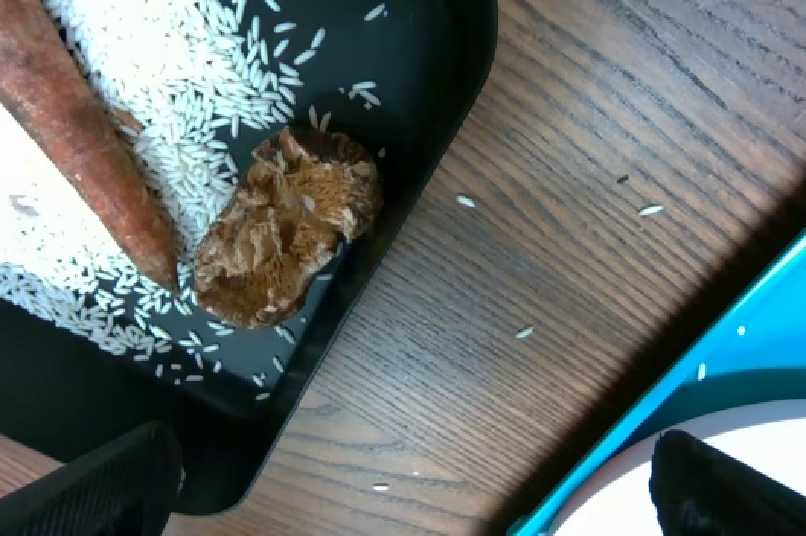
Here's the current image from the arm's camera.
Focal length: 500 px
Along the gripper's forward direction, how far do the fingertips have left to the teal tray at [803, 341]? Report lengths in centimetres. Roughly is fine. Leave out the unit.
6

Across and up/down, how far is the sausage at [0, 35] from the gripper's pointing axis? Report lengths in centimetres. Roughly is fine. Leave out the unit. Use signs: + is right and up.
-11, 7

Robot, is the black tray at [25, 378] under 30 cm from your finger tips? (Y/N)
Y

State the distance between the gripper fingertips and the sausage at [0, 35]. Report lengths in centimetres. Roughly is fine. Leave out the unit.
15

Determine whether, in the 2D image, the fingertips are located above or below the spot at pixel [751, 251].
below

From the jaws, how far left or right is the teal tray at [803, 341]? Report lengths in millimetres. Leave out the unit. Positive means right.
125

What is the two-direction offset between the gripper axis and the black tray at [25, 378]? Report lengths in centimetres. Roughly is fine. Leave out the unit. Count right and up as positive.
-14, -4

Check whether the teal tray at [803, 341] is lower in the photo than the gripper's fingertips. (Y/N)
N

